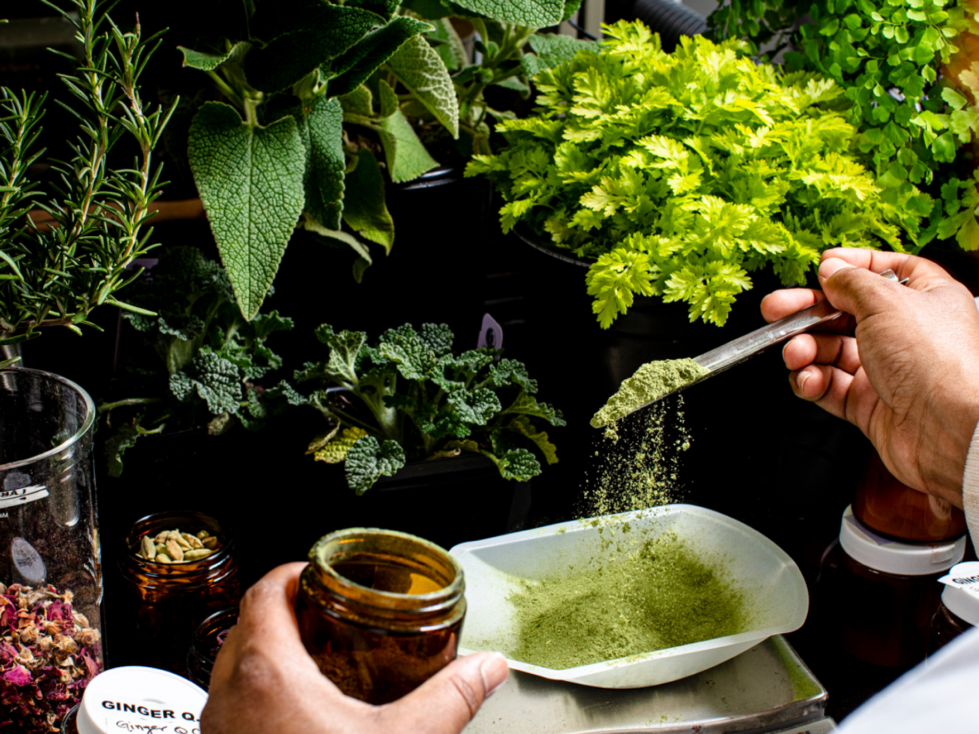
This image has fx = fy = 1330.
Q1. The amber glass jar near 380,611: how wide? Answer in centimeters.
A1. 5.4

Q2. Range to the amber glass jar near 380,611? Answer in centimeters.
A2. 39.9

